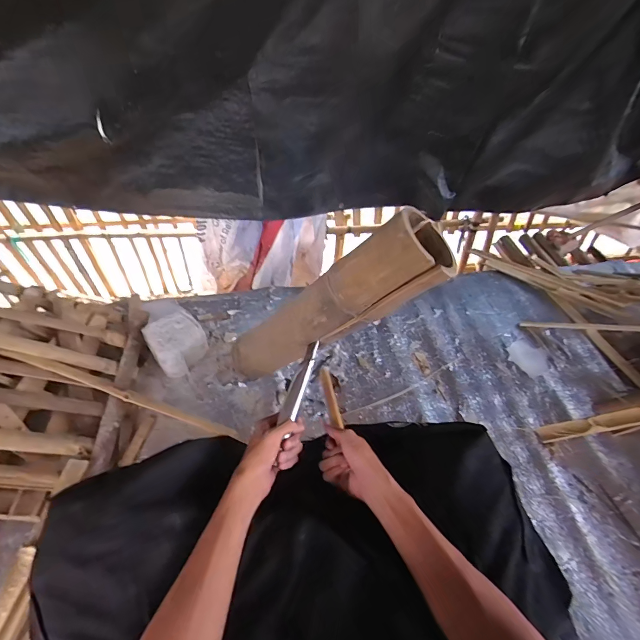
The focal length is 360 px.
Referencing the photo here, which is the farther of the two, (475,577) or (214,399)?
(214,399)

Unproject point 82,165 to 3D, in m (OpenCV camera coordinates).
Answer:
(-0.789, -0.513, 1.197)

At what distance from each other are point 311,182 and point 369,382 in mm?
771

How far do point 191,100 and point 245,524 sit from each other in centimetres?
112.4

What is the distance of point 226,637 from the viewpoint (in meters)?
0.403

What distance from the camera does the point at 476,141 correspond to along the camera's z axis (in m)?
1.212

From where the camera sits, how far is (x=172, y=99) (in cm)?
105.3

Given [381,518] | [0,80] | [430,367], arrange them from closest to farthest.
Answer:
[381,518] → [430,367] → [0,80]

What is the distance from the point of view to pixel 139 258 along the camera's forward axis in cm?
170.6

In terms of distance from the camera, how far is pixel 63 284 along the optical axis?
5.671 ft

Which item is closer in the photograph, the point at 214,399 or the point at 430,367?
the point at 214,399

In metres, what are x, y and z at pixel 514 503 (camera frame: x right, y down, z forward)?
(0.278, 0.262, 0.513)

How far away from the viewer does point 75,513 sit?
418 mm

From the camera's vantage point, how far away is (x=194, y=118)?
3.582ft

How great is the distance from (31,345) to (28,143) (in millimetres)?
748

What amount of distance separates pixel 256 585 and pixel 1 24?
1449 mm

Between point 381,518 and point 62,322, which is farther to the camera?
point 62,322

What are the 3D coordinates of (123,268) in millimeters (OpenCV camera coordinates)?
(-948, -249, 1733)

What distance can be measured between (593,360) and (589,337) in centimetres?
8.0

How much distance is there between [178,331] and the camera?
81.6 centimetres

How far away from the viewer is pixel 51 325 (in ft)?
2.568

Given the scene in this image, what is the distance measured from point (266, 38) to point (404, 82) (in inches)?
15.97

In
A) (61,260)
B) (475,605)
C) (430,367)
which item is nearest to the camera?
(475,605)
